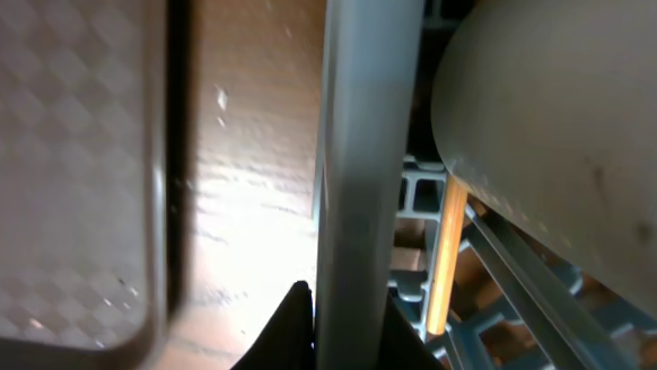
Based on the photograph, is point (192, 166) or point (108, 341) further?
point (108, 341)

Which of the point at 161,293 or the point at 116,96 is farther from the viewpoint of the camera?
the point at 161,293

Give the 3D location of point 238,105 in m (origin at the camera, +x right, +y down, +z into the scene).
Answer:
(-0.035, -0.031, 0.141)

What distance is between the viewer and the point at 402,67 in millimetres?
45

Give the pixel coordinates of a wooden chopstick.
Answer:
[446, 252]

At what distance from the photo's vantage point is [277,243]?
0.524 feet

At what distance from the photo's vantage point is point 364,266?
0.053 m

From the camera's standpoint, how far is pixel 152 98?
0.141 metres

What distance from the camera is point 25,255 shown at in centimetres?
16.7

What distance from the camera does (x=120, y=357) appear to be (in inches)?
7.24

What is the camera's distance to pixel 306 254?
6.34 inches

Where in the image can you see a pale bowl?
[559, 121]

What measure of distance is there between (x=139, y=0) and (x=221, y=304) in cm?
13.0

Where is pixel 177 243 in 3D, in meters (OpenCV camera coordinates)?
(-0.067, 0.026, 0.162)

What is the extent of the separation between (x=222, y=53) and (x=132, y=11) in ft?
0.116

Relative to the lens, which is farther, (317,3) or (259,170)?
(259,170)

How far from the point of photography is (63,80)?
14.0cm

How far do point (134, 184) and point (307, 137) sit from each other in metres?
0.076
